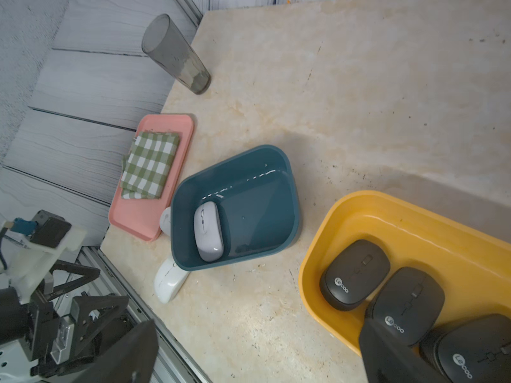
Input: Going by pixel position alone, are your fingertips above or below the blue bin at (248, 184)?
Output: Below.
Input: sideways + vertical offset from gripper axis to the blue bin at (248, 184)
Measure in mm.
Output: Left: 26 millimeters and down: 73 millimeters.
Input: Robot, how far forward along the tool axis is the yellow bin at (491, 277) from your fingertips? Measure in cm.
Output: 11.8 centimeters.
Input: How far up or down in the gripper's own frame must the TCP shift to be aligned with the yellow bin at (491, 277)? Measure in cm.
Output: Down: 9.1 centimeters.
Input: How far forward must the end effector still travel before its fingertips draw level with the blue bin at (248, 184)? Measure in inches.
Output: 12.6 inches.
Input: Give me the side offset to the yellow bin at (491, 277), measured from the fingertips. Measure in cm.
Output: Right: 25.7 centimeters.
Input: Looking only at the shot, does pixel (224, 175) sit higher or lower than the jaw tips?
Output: Higher.
